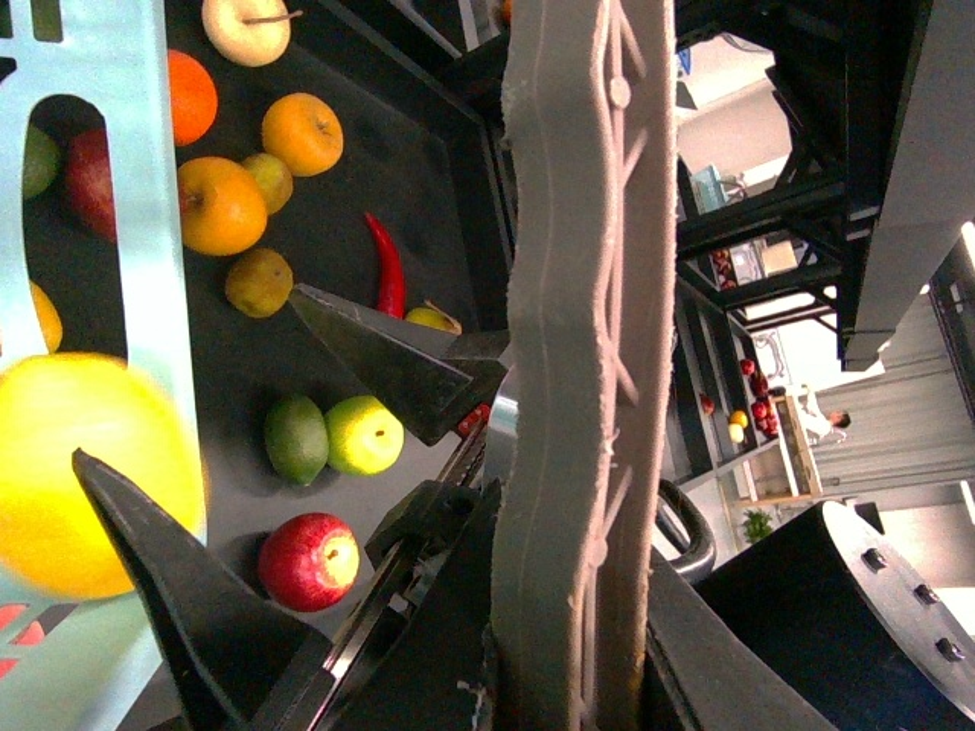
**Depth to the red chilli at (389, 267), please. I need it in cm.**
Somewhere near 74.9 centimeters.

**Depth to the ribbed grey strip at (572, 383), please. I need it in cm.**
Somewhere near 6.4 centimeters.

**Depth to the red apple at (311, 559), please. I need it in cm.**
Somewhere near 48.7 centimeters.

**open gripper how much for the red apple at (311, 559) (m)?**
Close to 0.080 meters.

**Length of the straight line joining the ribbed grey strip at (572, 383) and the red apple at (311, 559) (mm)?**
That's roughly 474 millimeters.

